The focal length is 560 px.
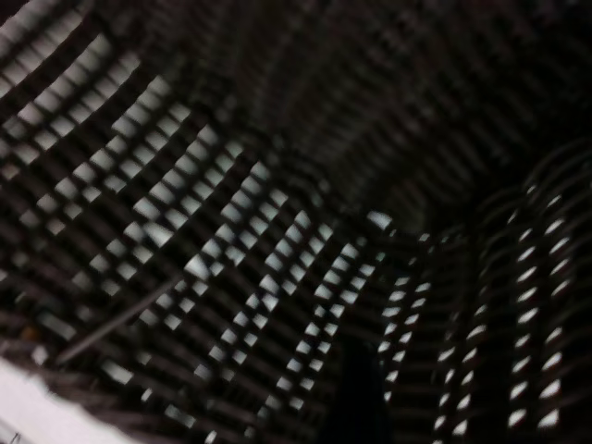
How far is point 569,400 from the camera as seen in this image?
125mm

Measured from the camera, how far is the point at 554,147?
0.165 m

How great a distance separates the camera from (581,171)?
0.534ft

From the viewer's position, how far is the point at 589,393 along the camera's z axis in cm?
11.8
